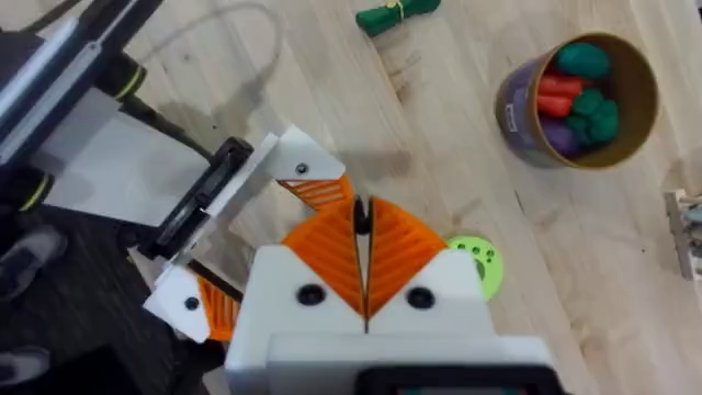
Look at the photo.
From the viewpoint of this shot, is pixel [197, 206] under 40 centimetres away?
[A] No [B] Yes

[B] Yes

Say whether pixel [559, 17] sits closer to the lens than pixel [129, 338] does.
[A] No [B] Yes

[B] Yes

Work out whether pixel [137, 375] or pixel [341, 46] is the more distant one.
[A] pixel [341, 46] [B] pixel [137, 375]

[B] pixel [137, 375]

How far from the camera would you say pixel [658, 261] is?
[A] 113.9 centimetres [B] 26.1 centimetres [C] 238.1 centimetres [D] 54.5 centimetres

[D] 54.5 centimetres

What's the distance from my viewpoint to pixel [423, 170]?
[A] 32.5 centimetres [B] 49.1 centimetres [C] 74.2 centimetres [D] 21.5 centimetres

[B] 49.1 centimetres

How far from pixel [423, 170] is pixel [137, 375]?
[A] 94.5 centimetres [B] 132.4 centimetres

[B] 132.4 centimetres

